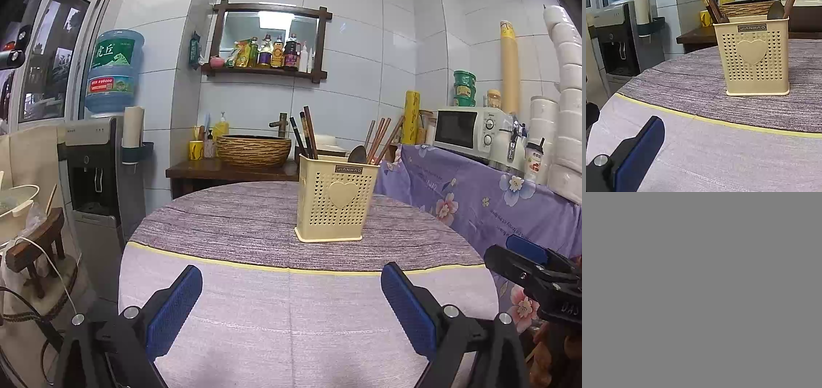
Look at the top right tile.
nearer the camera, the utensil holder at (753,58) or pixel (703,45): the utensil holder at (753,58)
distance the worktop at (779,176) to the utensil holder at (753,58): 22.5 cm
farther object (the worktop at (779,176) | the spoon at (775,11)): the spoon
